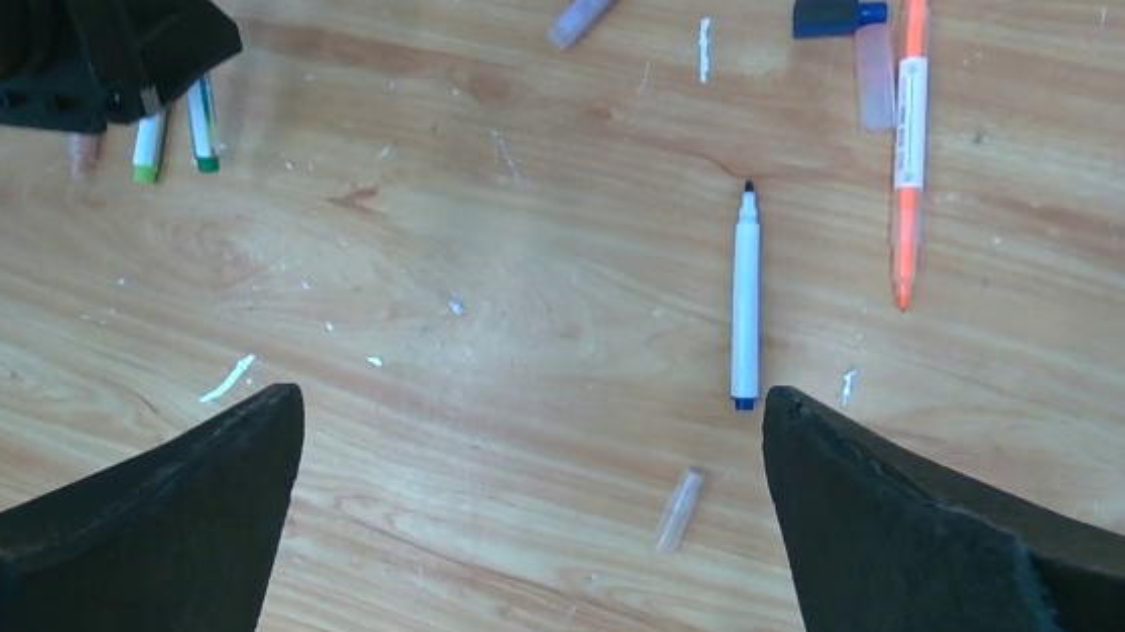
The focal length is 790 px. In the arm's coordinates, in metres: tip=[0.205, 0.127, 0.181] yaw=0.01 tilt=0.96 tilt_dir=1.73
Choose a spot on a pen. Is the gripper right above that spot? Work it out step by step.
Pen: at (913, 67)
Spot straight below the gripper: (607, 380)
Offset right in the picture ≈ 0.116 m
Offset up in the picture ≈ 0.116 m
Picture right, in the arm's axes = (cos(yaw), sin(yaw)) = (cos(0.01), sin(0.01)) = (1.000, 0.010)
Picture up, in the arm's axes = (-sin(yaw), cos(yaw)) = (-0.010, 1.000)
Move = offset right × picture right + offset up × picture up = 0.116 × (1.000, 0.010) + 0.116 × (-0.010, 1.000) = (0.115, 0.117) m
Goal = tip + move = (0.205, 0.127) + (0.115, 0.117) = (0.320, 0.244) m
Distance to move = √(0.115² + 0.117²) = 0.164 m
Lined up (within 0.02 m)? 0.164 ≥ 0.02, so no
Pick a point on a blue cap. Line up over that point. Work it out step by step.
Blue cap: at (837, 13)
Spot straight below the gripper: (607, 380)
Offset right in the picture ≈ 0.089 m
Offset up in the picture ≈ 0.137 m
Picture right, in the arm's axes = (cos(yaw), sin(yaw)) = (cos(0.01), sin(0.01)) = (1.000, 0.010)
Picture up, in the arm's axes = (-sin(yaw), cos(yaw)) = (-0.010, 1.000)
Move = offset right × picture right + offset up × picture up = 0.089 × (1.000, 0.010) + 0.137 × (-0.010, 1.000) = (0.088, 0.138) m
Goal = tip + move = (0.205, 0.127) + (0.088, 0.138) = (0.293, 0.265) m
Distance to move = √(0.088² + 0.138²) = 0.164 m
Lined up before the move (within 0.02 m)? 0.164 ≥ 0.02, so no
